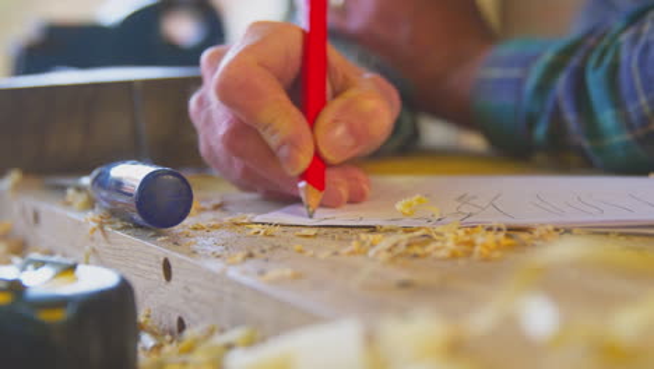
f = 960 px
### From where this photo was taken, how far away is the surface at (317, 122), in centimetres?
49.6 cm

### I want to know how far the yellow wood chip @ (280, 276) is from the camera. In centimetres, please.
38.9 cm

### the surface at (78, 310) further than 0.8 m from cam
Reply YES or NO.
NO

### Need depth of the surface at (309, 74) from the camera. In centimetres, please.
50.1 cm

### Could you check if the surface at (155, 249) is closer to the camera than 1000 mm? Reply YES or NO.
YES

